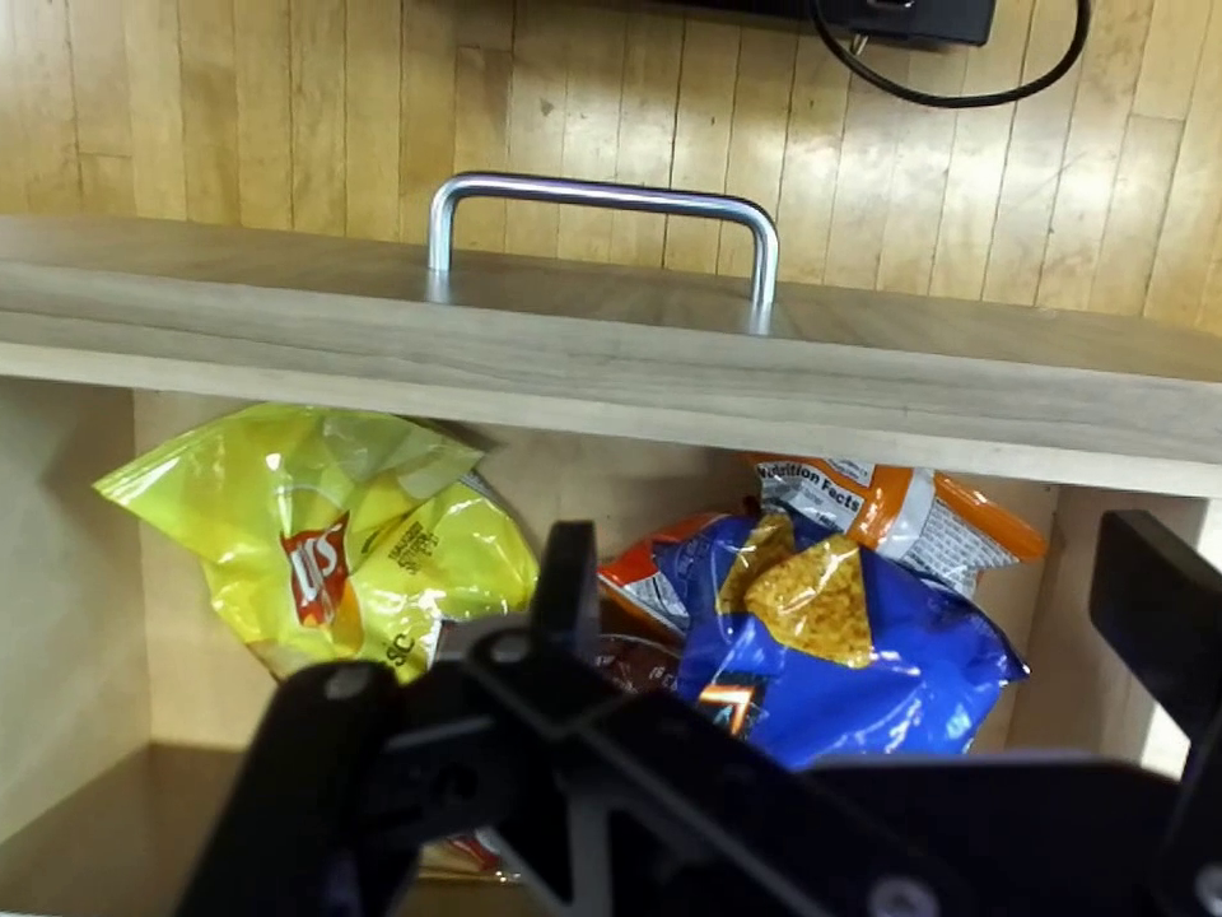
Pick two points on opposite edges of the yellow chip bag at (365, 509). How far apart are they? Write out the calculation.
Actual size ≈ 10.4 cm
Edges: (213, 605), (469, 445)
Size in the image = √((469 − 213)² + (605 − 445)²) = 302 px
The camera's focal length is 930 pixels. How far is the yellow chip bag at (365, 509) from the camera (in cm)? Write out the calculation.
Distance from the camera = focal length × actual size / size in the image = 930 × 10.4 / 302 = 32.0 cm
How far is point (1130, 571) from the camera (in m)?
0.146
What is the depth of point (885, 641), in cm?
26.8
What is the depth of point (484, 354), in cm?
22.4
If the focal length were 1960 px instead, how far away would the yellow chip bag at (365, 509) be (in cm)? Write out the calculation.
Distance from the camera = focal length × actual size / size in the image = 1960 × 10.4 / 302 = 67.5 cm
